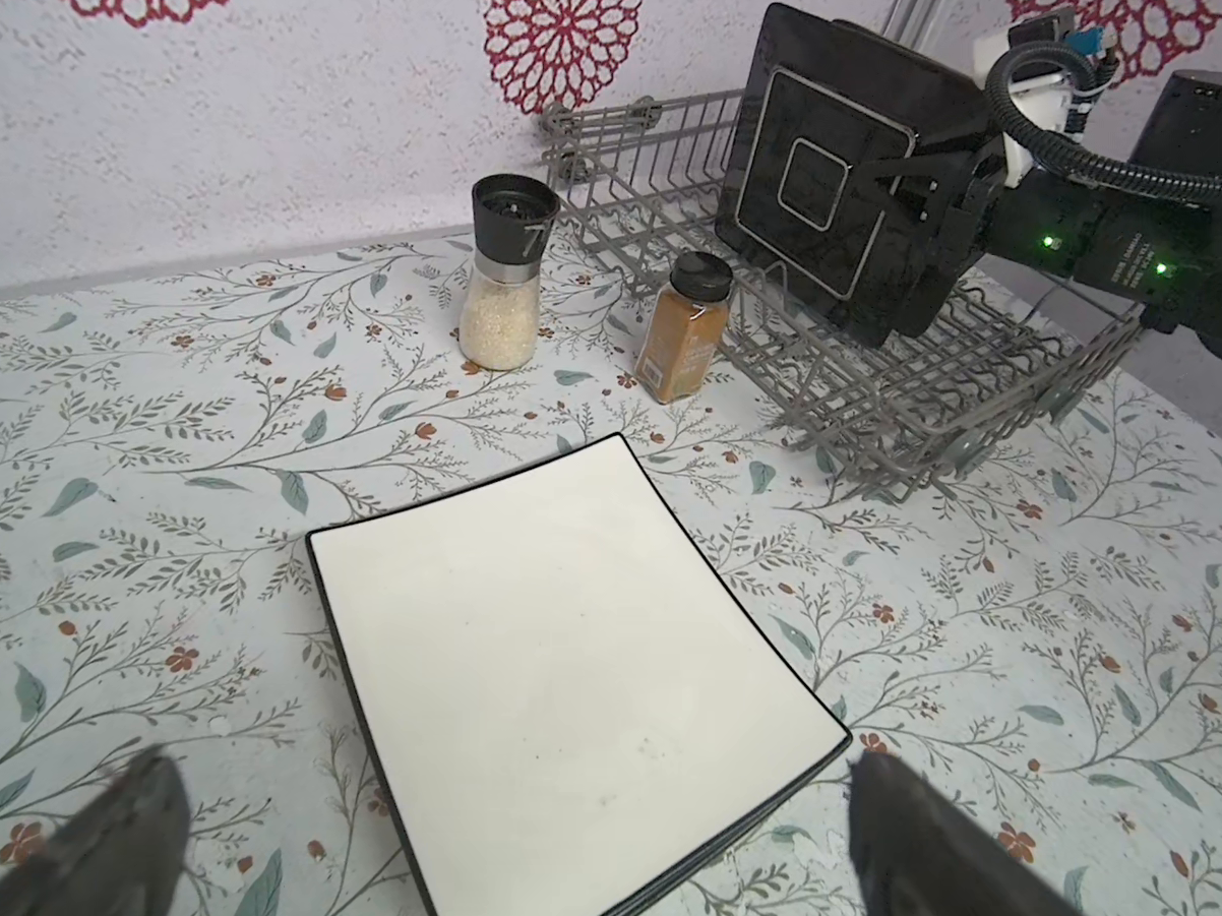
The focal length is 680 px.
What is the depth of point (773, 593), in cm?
43.9
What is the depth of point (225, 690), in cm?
35.4
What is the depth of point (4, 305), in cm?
52.5
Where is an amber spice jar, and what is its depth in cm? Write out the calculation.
Location: (689, 314)
Endpoints: (657, 398), (714, 255)
Size in the image = √((714 - 657)² + (398 - 255)²) = 154 px
Real size ≈ 11.2 cm
Distance from the camera = focal length · real size / size in the image = 680 · 11.2 / 154 = 49.5 cm
